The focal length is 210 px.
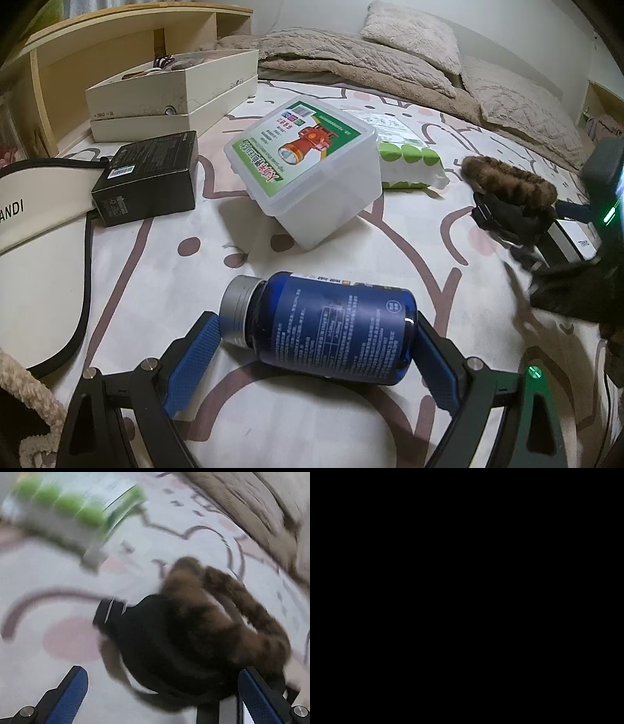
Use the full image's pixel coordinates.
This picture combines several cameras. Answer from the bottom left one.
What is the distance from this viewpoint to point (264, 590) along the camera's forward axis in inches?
14.36

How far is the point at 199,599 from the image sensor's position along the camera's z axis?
0.502ft

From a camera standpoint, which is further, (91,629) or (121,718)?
(91,629)

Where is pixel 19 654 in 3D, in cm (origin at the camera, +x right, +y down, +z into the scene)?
(-9.2, 3.6, 11.5)

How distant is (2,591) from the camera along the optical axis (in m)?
0.133

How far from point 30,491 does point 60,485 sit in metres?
0.031

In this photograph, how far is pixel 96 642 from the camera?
0.150 metres

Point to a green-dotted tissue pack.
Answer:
(75, 509)

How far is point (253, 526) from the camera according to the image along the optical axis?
55.4cm

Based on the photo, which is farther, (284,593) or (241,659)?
(284,593)

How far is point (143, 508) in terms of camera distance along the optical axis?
0.321 metres

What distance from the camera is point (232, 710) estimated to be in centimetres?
12.2

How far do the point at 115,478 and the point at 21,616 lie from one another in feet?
0.650

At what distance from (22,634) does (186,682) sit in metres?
0.121

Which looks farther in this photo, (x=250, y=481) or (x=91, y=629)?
(x=250, y=481)

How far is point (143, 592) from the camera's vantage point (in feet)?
0.677

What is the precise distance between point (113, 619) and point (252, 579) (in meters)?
0.295

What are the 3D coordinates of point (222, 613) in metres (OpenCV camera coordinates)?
(0.050, 0.011, 0.147)
